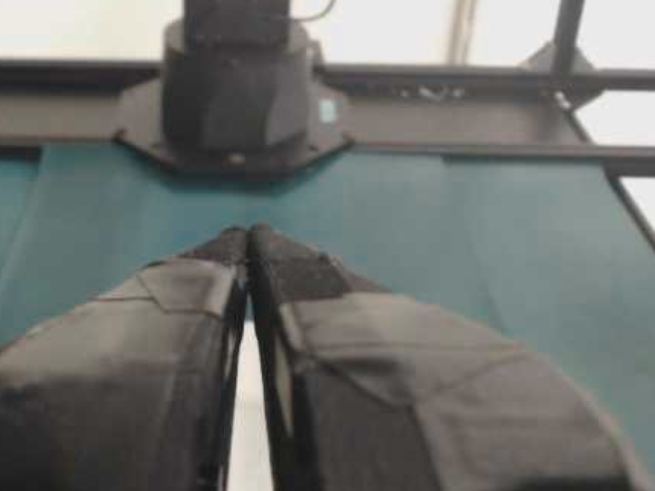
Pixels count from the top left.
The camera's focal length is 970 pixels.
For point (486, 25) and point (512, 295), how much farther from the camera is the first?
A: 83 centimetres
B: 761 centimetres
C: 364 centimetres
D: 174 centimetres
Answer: A
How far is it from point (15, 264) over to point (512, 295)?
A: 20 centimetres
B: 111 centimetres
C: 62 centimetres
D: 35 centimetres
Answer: D
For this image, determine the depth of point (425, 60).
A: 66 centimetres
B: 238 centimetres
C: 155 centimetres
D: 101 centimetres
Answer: C
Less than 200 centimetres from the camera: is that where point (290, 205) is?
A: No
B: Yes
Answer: B
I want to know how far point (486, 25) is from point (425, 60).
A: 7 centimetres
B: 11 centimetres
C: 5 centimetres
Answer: B
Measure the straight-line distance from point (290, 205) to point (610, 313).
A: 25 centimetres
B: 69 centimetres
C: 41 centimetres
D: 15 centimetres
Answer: A
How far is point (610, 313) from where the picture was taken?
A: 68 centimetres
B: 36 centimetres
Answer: A
